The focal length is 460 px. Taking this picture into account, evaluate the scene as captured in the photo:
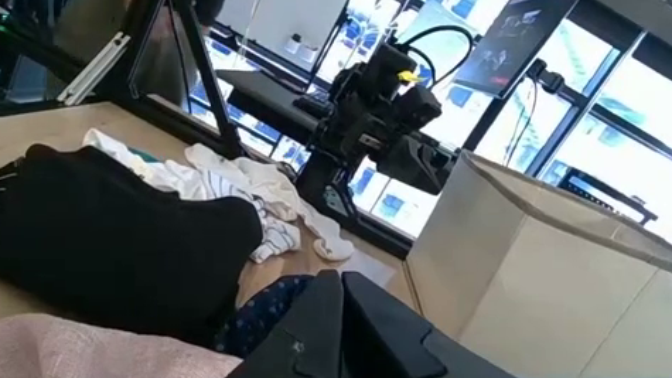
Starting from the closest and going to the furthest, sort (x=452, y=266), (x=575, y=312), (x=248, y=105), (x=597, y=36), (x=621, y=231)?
1. (x=575, y=312)
2. (x=452, y=266)
3. (x=621, y=231)
4. (x=248, y=105)
5. (x=597, y=36)

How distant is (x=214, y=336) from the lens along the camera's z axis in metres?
0.30

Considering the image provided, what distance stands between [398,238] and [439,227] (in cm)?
13.2

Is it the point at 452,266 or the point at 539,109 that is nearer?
the point at 452,266

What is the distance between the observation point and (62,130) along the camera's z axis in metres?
0.54

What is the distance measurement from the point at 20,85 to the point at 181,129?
8.093 ft

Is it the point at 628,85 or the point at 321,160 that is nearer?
the point at 321,160

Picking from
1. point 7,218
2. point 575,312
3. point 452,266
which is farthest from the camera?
point 452,266

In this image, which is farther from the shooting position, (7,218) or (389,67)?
(389,67)

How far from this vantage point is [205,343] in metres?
0.30

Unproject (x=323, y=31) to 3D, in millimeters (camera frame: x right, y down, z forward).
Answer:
(-101, -1148, 3419)

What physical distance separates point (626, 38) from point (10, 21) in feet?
12.37

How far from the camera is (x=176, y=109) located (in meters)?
0.77

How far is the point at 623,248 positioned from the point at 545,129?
132.64 inches

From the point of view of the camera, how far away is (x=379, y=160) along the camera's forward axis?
0.60m

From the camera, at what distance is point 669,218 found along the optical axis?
3.59 m

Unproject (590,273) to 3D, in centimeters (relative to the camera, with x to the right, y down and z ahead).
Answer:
(24.6, 8.3, 45.7)

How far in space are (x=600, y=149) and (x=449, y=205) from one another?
11.118 feet

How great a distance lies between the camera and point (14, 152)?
441mm

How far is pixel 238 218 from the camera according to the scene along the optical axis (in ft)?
1.26

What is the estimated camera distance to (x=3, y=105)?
52.2 centimetres

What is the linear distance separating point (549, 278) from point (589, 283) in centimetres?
3.8

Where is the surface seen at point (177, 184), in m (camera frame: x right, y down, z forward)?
(-0.194, -0.005, 0.549)
